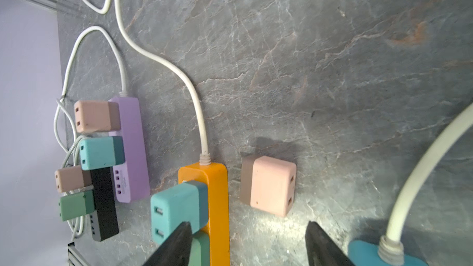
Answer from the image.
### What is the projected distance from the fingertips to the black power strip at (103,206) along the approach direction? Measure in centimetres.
19.7

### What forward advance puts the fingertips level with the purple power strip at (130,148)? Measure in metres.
0.178

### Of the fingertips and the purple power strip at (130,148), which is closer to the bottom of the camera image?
the fingertips

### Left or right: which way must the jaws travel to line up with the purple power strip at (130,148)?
left

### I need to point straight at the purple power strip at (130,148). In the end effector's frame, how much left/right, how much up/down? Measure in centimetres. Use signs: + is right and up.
(-18.3, -6.1)

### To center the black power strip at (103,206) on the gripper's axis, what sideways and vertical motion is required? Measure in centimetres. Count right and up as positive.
(-29.1, -20.1)

